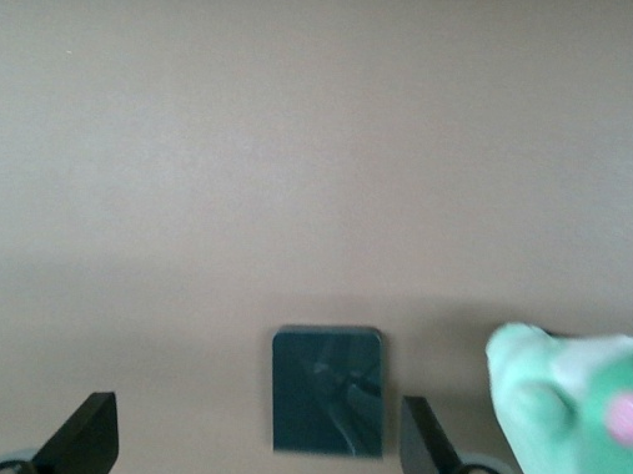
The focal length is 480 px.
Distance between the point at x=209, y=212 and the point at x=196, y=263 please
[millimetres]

38

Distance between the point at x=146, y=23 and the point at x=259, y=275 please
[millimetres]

202

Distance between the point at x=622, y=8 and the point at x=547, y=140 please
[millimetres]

91

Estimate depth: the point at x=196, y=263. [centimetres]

34.5

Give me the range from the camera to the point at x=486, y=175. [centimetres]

31.6

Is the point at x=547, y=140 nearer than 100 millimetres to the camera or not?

no

